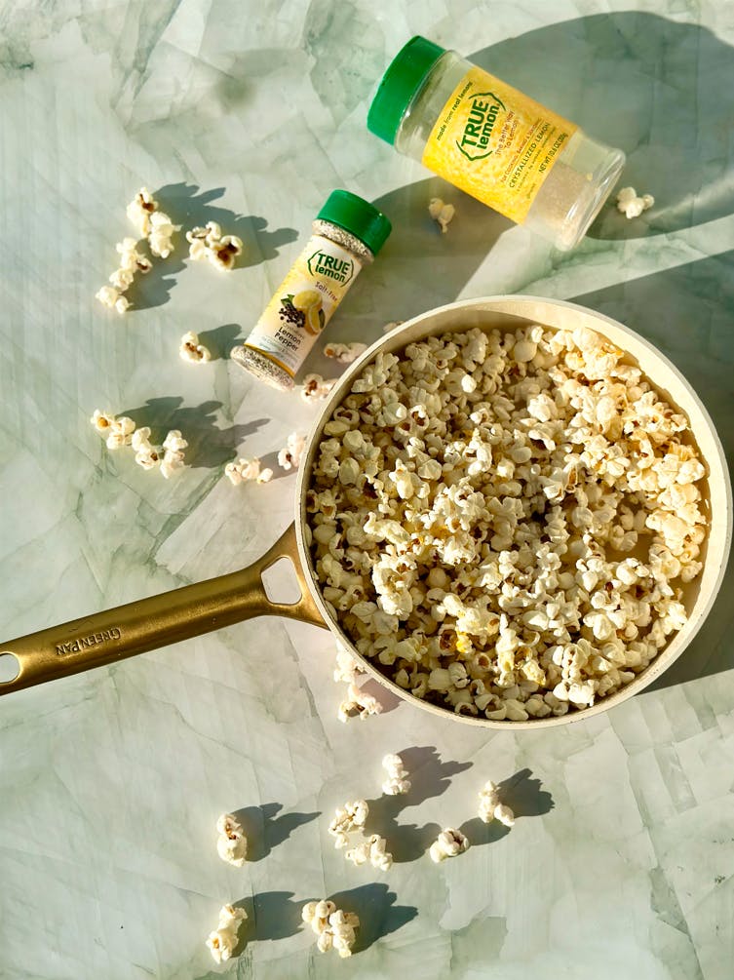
### need width of the yellow label @ 495,142
No need to be exact. Say it as you would aloud.
Three inches

### Give the depth of the yellow label @ 495,142 relative to the camera. No need to be exact. Say it as you would aloud.
Twenty-nine inches

